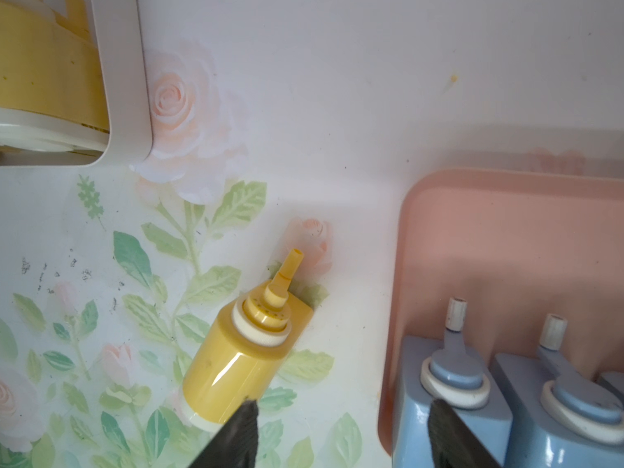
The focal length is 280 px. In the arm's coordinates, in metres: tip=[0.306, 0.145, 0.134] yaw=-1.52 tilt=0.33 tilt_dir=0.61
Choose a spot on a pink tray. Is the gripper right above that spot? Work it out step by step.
Pink tray: at (623, 255)
Spot straight below the gripper: (373, 293)
Gap right in the picture ≈ 0.161 m
Gap up in the picture ≈ 0.034 m
Picture right, in the arm's axes = (cos(yaw), sin(yaw)) = (cos(-1.52), sin(-1.52)) = (0.051, -0.999)
Picture up, in the arm's axes = (-sin(yaw), cos(yaw)) = (0.999, 0.051)
Move = gap right · picture right + gap up · picture up = 0.161 · (0.051, -0.999) + 0.034 · (0.999, 0.051) = (0.042, -0.159) m
Target = tip + move = (0.306, 0.145) + (0.042, -0.159) = (0.348, -0.014) m
Distance to move = √(0.042² + (-0.159)²) = 0.164 m
Lined up (within 0.02 m)? 0.164 ≥ 0.02, so no
